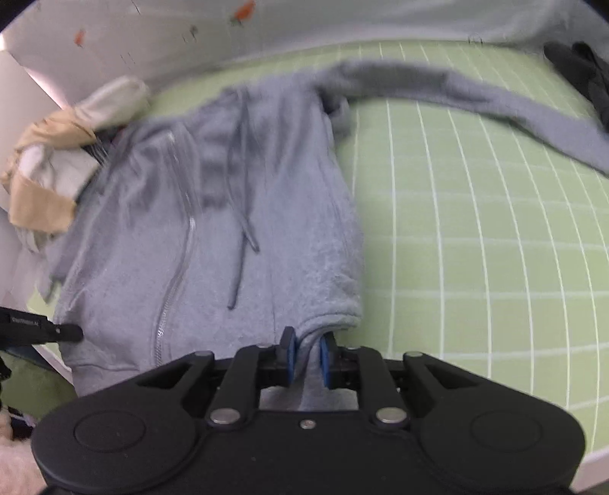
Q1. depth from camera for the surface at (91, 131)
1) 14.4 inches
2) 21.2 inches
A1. 1

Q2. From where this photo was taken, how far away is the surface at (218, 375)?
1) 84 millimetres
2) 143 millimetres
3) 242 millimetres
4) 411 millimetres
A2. 1

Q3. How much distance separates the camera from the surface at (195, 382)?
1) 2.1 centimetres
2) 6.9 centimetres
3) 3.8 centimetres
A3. 2

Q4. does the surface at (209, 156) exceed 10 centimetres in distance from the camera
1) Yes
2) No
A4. 1

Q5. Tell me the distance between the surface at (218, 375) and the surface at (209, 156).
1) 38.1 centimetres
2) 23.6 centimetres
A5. 2

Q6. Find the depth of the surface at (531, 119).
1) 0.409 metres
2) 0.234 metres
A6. 2

